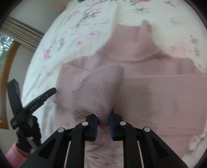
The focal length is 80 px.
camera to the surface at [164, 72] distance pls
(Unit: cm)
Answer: The estimated depth of the surface at [164, 72] from the camera is 13.2cm.
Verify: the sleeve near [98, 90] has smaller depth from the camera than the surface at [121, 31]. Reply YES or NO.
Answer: YES
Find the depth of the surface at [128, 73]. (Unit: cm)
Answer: The surface at [128, 73] appears at a camera distance of 17.4cm.
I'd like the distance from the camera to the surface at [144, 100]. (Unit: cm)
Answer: The surface at [144, 100] lies at roughly 13.9cm from the camera.
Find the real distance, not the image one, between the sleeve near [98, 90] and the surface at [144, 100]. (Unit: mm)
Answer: The estimated distance from the surface at [144, 100] to the sleeve near [98, 90] is 94mm.
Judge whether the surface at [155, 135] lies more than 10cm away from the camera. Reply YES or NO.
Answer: NO
